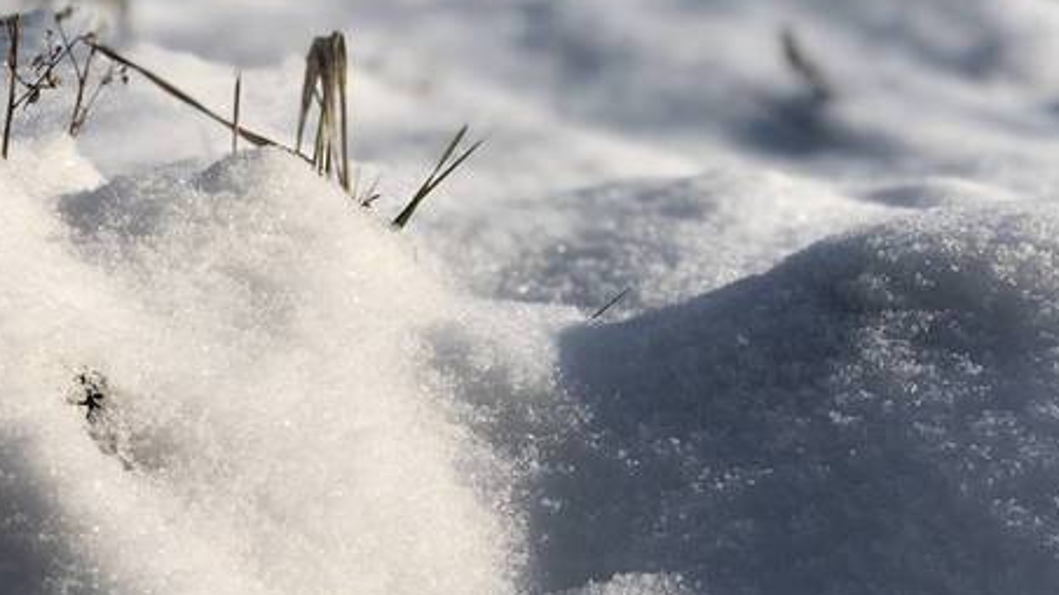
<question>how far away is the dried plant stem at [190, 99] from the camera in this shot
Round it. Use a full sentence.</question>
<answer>The scene depth at the dried plant stem at [190, 99] is 81cm.</answer>
